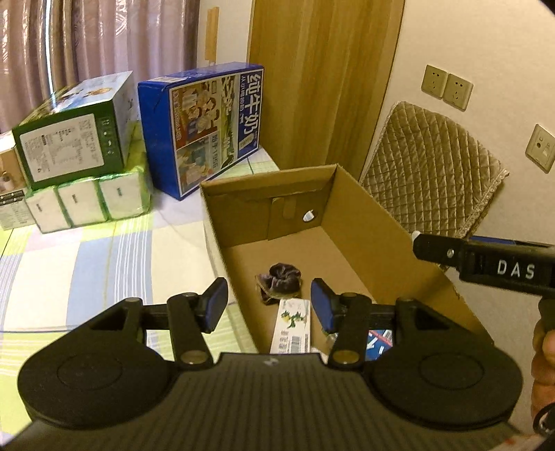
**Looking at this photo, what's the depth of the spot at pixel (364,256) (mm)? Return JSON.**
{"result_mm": 369}

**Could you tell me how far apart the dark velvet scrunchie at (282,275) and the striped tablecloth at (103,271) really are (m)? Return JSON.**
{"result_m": 0.277}

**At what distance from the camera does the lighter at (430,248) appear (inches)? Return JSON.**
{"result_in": 5.6}

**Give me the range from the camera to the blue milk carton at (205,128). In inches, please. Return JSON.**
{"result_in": 17.9}

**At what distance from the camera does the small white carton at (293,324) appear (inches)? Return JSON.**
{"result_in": 10.5}

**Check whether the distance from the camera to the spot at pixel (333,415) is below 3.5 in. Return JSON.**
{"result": true}

